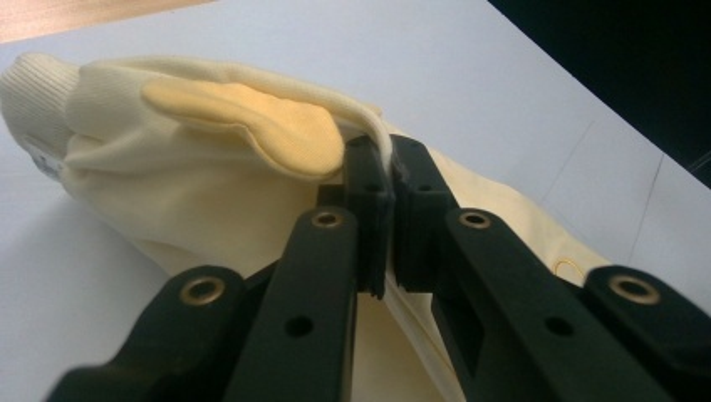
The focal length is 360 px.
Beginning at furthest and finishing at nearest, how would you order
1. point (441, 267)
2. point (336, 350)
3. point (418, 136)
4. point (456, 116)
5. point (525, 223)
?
point (456, 116) > point (418, 136) > point (525, 223) > point (441, 267) > point (336, 350)

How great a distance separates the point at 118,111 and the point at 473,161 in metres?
0.258

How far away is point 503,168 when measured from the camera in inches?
12.47

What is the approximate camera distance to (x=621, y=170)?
0.388m

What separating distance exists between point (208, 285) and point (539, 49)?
1.726 feet

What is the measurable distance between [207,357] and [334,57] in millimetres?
291

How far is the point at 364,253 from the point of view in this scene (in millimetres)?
92

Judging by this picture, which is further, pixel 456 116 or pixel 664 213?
pixel 664 213

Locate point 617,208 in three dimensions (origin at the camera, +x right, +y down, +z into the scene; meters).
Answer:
(0.258, 0.008, 0.351)

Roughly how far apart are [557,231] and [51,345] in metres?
0.318

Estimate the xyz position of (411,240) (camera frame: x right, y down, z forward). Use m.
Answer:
(0.014, 0.010, 0.090)

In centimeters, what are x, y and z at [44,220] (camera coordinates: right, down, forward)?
(-14.6, 0.9, 17.0)

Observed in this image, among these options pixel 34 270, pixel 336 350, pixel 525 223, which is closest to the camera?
pixel 336 350

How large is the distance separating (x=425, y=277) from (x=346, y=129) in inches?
2.31

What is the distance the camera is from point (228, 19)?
0.919ft

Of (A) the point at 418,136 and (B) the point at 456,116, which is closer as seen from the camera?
(A) the point at 418,136

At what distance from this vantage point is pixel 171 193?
12.5 centimetres

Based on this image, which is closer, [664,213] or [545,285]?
[545,285]

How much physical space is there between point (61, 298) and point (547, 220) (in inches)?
12.13

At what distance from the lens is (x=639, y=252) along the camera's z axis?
32.9cm

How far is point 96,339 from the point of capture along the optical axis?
0.154 metres

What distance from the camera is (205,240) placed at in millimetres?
130

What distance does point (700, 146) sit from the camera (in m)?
0.677
